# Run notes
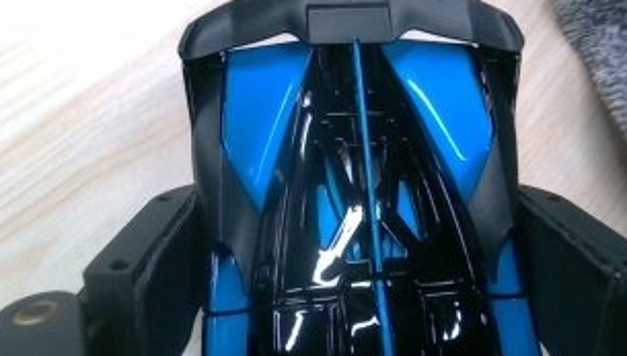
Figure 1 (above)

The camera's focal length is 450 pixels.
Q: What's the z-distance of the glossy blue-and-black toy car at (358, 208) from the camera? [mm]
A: approx. 79 mm
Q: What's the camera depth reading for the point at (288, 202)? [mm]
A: approx. 79 mm
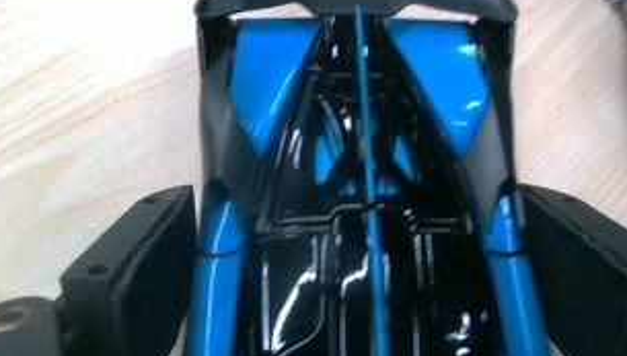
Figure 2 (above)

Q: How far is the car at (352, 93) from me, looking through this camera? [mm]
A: approx. 88 mm
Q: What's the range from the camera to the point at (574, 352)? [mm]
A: approx. 71 mm
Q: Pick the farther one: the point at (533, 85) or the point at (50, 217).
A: the point at (533, 85)
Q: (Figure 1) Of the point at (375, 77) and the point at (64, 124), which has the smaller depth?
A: the point at (375, 77)
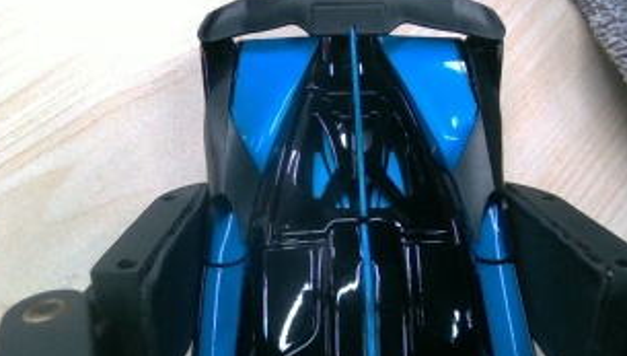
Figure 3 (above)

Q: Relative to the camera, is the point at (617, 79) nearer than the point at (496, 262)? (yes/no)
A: no
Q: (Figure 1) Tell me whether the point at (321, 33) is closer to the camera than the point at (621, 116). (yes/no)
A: yes
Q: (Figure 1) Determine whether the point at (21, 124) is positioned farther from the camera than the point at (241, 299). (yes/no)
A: yes
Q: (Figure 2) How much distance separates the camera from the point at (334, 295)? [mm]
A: approx. 75 mm
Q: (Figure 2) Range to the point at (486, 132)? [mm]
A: approx. 85 mm
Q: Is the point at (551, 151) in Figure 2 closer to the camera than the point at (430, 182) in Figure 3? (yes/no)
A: no
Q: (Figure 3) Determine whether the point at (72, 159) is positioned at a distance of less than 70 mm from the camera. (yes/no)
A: no
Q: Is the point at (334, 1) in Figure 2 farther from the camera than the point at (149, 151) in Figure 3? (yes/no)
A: no
